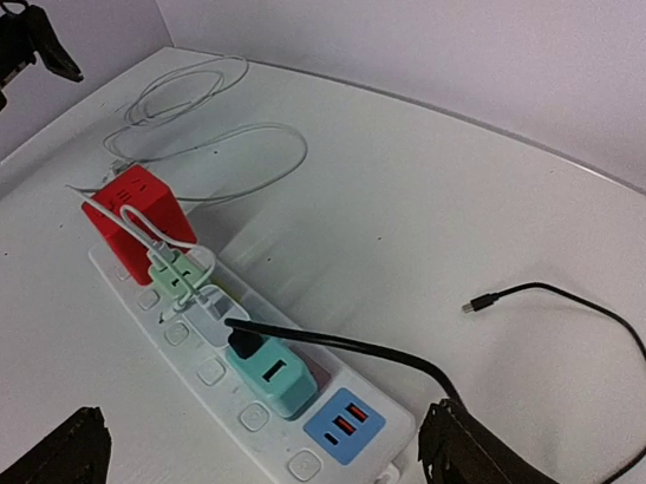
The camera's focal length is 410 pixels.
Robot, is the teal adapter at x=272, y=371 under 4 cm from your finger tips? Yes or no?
no
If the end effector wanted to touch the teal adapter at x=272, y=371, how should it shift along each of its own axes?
0.4 cm to the right, 5.8 cm down, 7.8 cm forward
